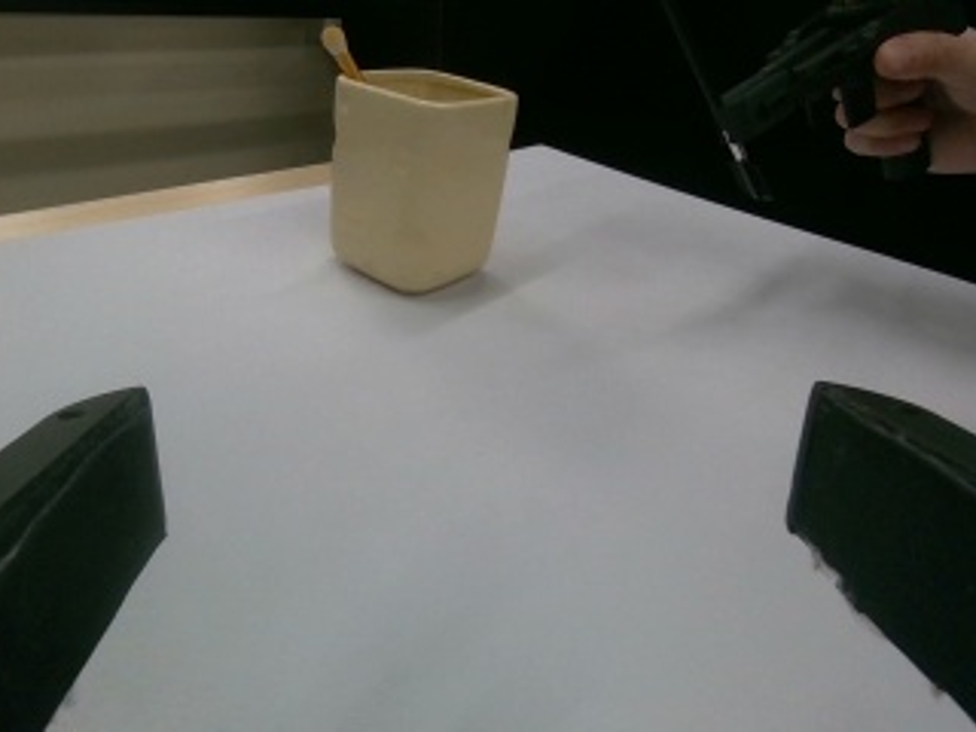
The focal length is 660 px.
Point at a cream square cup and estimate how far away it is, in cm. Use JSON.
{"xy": [419, 175], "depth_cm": 34.4}
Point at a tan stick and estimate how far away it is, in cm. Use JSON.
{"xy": [337, 50], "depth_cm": 35.1}
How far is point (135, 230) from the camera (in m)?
0.430
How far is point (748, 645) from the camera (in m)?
0.209
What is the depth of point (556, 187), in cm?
60.1
